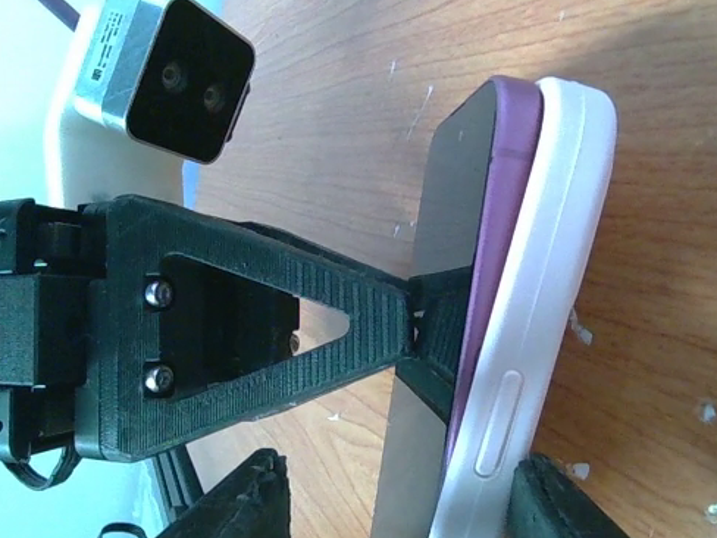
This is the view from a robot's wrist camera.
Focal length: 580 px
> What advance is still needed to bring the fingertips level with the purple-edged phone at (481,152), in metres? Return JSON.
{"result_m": 0.029}
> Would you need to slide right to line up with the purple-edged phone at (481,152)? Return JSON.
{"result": true}
